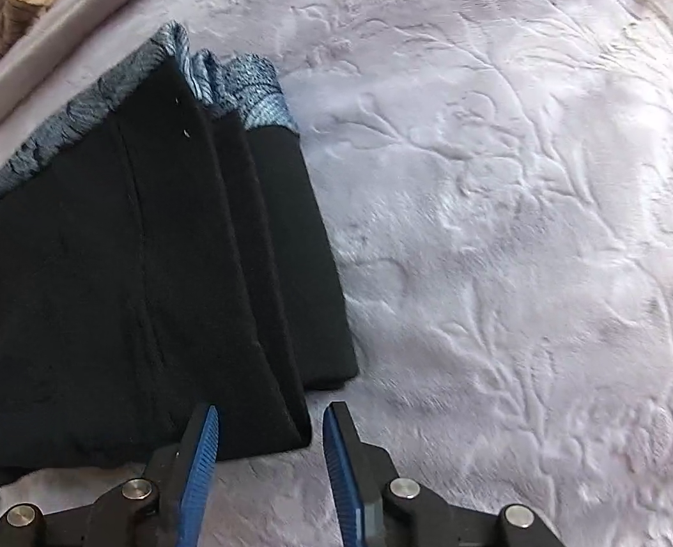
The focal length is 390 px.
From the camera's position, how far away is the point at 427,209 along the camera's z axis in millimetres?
162

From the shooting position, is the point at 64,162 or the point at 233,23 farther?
the point at 233,23

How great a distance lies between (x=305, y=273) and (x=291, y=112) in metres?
0.101

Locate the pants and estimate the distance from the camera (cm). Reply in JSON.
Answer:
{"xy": [125, 296], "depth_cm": 13.7}

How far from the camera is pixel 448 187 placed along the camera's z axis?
0.160 m

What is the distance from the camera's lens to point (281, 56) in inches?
7.83

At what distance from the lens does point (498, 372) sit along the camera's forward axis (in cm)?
13.5

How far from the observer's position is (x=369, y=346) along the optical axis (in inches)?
6.19

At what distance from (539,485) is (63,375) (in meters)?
0.212

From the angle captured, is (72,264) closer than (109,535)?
No

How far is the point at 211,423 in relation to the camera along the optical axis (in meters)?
0.103

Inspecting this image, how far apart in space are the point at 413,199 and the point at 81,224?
0.152m

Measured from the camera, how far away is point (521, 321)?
135 millimetres

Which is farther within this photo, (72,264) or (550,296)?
(72,264)

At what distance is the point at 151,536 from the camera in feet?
0.185

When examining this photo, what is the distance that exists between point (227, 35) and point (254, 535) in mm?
282

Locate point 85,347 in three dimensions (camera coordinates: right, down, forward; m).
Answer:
(-0.109, 0.031, 0.144)

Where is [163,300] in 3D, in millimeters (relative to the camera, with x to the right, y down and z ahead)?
(-61, 9, 130)
